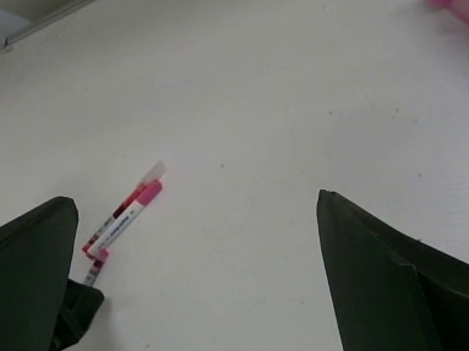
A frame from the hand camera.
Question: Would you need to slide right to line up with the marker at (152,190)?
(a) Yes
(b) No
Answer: (b)

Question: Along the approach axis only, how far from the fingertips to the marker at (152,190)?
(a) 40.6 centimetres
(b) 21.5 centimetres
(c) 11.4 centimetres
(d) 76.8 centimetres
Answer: (b)

